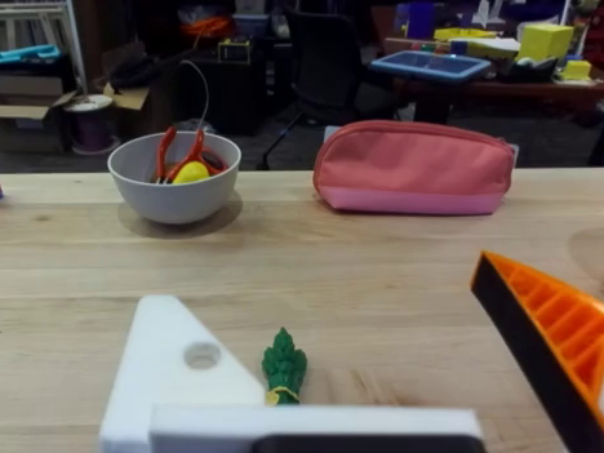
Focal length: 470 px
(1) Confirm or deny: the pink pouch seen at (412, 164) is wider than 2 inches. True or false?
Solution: True
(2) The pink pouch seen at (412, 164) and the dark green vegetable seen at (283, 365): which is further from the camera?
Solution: pink pouch
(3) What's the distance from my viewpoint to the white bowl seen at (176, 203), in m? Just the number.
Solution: 0.514
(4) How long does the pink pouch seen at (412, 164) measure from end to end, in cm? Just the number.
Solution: 23.4
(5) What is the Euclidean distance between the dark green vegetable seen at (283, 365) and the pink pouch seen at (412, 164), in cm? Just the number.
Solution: 32.0
